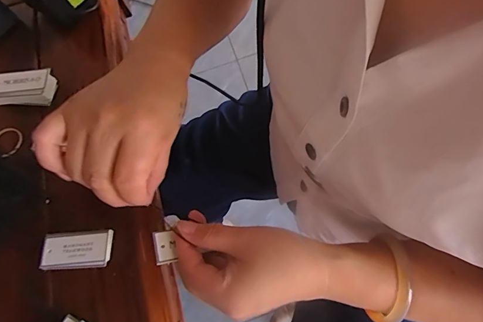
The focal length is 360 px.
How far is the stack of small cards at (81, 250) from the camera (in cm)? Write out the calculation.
Endpoints: (41, 253), (112, 248)
True span: about 6.1 cm
Span in pixels = sqrt((112 - 41)^2 + (253 - 248)^2) = 71 px
Distance from the camera = focal length * true span / span in pixels = 360 * 6.1 / 71 = 30.9 cm
